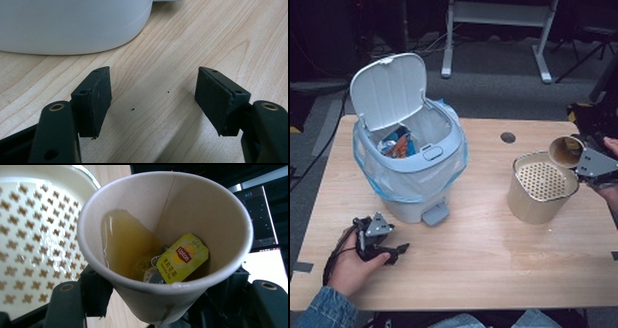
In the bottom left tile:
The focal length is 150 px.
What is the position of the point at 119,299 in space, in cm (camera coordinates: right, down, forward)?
(-5.5, 12.2, 34.0)

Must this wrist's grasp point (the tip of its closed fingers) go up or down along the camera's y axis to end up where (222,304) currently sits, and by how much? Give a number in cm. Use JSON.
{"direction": "down", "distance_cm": 2.2}

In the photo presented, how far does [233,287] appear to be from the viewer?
6.9 centimetres

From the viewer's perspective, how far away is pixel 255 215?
1.55 meters

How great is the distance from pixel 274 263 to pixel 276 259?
4.2cm

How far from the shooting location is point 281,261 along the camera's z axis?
151.0cm

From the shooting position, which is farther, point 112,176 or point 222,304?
point 112,176

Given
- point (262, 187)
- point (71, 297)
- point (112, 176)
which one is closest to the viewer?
point (71, 297)

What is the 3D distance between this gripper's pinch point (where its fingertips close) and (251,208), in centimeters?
188.9

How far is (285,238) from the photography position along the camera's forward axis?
1.48m

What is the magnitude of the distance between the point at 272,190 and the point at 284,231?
1.431ft

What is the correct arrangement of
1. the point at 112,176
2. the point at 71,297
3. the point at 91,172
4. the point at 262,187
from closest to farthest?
the point at 71,297 → the point at 91,172 → the point at 112,176 → the point at 262,187

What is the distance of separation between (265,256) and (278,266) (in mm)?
140

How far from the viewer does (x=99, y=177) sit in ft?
1.18

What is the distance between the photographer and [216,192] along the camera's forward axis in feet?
0.24

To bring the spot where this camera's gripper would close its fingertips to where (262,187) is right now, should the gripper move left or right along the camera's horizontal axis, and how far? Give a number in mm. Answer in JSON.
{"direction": "right", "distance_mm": 1213}

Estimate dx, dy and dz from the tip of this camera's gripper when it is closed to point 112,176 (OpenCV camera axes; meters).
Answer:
(-0.094, -0.197, 0.287)

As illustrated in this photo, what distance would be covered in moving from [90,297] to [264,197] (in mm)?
1983

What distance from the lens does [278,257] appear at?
1517 millimetres

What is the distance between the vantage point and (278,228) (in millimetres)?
1498

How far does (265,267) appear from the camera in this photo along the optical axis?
1576 mm

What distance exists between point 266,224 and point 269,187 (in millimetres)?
367

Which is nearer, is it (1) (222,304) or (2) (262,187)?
(1) (222,304)

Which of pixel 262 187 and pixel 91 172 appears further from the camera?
pixel 262 187

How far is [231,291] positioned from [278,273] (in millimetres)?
2004

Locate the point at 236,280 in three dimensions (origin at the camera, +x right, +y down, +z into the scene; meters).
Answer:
(0.043, 0.016, 0.068)

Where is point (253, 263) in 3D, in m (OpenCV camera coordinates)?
(1.216, 0.195, 1.630)
